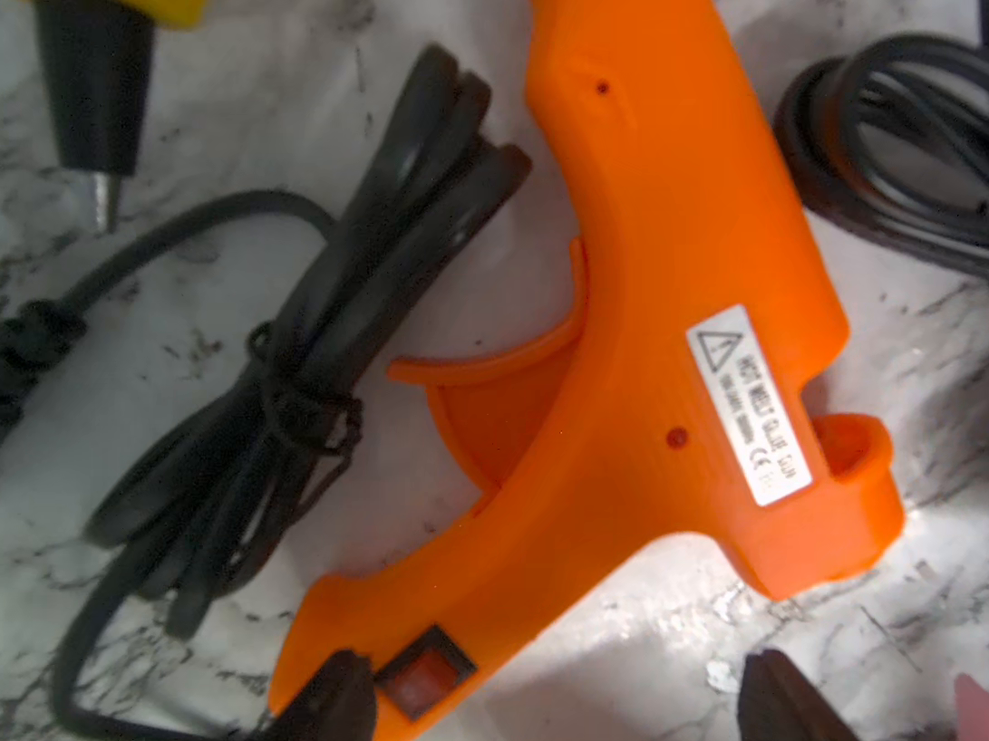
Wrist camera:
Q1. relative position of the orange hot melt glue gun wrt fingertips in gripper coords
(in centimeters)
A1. 1.1 centimetres right / 4.1 centimetres up / 0.4 centimetres forward

